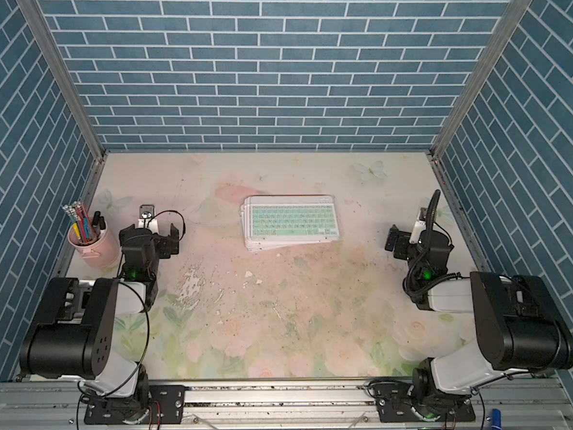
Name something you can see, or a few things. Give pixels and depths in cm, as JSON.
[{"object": "white key keyboard", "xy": [252, 246], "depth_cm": 98.6}, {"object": "aluminium front rail", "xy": [538, 405], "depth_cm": 77.3}]
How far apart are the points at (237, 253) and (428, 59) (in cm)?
76.7
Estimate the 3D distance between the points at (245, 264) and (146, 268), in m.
0.311
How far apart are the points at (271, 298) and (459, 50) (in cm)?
85.5
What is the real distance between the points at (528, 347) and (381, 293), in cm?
47.5
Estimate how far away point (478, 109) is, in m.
1.072
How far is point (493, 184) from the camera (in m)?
0.994
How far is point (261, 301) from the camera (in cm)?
89.8
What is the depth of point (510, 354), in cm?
45.6
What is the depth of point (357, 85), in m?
1.074
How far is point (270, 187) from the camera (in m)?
1.142
